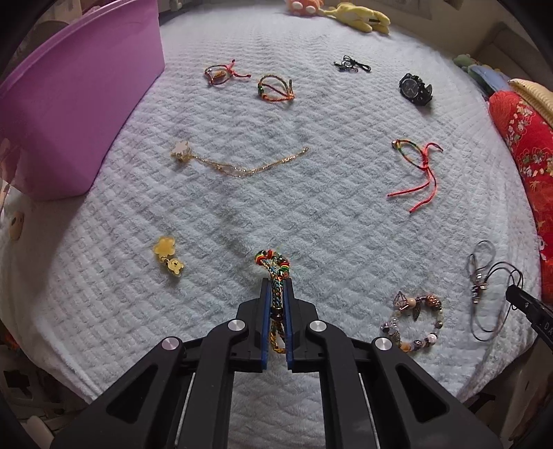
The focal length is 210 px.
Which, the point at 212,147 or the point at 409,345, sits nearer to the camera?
the point at 409,345

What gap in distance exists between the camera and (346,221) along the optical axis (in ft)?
0.59

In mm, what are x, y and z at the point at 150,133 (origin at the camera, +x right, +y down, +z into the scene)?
(-154, -120, 206)

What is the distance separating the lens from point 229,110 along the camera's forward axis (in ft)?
0.73

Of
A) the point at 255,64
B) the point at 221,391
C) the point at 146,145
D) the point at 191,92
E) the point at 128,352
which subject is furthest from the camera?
the point at 255,64

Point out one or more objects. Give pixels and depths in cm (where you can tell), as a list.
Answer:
- pale blue quilted blanket [311,214]: 17.8 cm
- red string bracelet [419,165]
- beaded charm bracelet [413,323]
- multicoloured braided bracelet [272,266]
- yellow flower charm [165,252]: 15.6 cm
- flower pendant [182,151]: 19.6 cm

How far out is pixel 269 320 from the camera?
0.09 m

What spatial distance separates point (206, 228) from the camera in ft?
0.56

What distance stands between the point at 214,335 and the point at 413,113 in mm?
387

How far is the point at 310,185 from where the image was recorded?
0.19 m

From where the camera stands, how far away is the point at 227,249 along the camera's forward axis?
0.16m

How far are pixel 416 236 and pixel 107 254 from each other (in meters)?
0.30

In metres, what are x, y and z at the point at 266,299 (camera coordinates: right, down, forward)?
(-0.005, 0.034, 0.101)

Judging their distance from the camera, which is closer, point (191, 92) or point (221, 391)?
point (221, 391)

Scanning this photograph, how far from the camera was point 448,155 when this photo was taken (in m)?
0.23

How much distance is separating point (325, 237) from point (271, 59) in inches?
12.51

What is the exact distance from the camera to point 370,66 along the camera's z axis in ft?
0.99

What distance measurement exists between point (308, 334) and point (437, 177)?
0.26m
